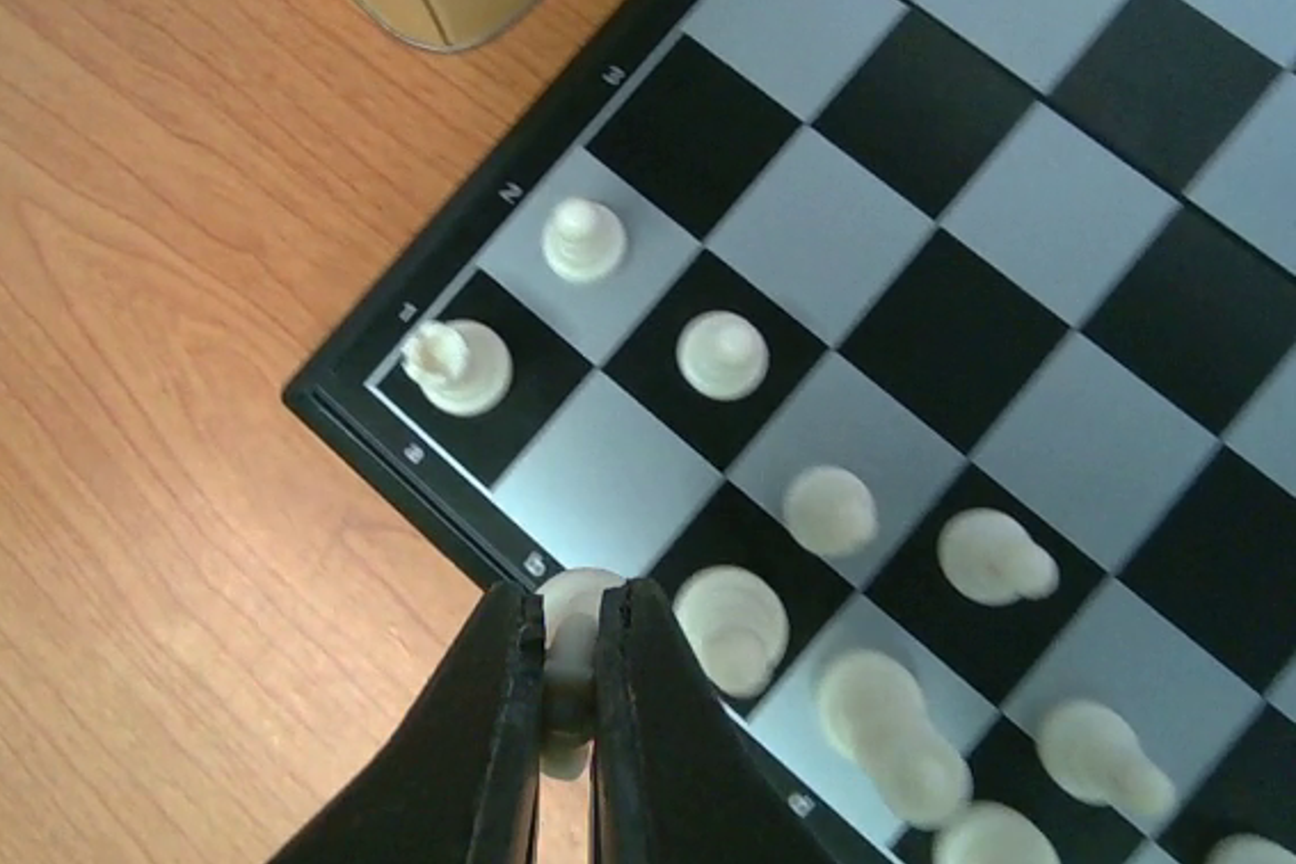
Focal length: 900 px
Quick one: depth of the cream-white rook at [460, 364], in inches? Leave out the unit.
5.9
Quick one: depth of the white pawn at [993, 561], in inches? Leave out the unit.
6.2
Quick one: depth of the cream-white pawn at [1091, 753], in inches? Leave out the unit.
6.0
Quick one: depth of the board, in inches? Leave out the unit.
6.8
